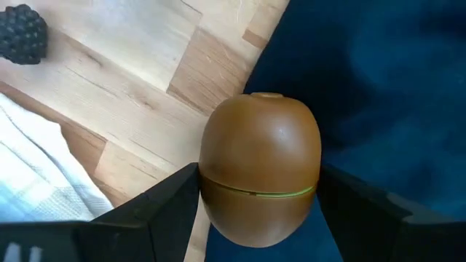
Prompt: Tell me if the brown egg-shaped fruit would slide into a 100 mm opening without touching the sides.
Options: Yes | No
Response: Yes

